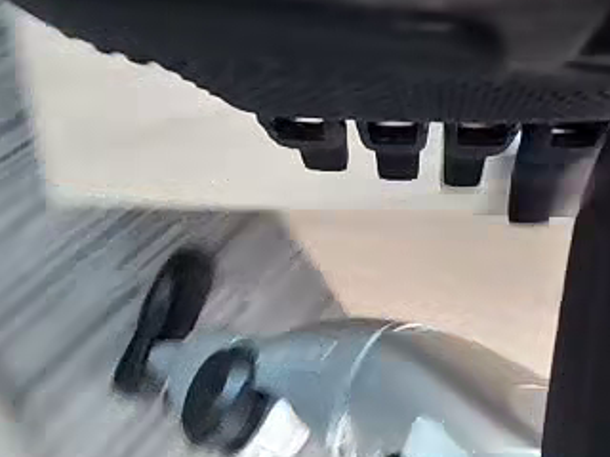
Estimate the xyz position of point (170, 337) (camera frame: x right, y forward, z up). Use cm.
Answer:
(-16.7, 78.9, -14.1)

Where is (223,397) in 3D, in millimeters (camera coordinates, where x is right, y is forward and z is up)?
(-67, 517, -145)

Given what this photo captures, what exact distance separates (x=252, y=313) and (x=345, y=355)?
19.78 inches

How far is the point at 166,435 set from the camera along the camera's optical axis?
2.721ft

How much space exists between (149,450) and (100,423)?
7.9 centimetres

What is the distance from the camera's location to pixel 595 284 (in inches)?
2.30

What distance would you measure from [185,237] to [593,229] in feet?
2.52

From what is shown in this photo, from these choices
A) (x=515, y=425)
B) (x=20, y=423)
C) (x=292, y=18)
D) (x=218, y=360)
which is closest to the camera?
(x=292, y=18)

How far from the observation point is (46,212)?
2.365 feet

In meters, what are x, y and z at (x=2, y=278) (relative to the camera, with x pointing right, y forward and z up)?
(-0.319, 0.709, -0.055)

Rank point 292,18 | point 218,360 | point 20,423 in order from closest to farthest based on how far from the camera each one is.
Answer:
1. point 292,18
2. point 218,360
3. point 20,423

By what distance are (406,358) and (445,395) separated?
0.04 m

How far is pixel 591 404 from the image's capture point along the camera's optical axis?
5.8 cm

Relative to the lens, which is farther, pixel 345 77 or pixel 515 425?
pixel 515 425

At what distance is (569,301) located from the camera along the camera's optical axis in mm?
63

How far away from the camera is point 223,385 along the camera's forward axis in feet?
1.70

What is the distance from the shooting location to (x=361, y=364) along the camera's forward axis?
1.198 ft

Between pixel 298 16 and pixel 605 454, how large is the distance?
55 millimetres

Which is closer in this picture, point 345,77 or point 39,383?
point 345,77

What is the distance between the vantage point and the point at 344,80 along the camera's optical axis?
68 mm

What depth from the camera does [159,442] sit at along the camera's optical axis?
826mm
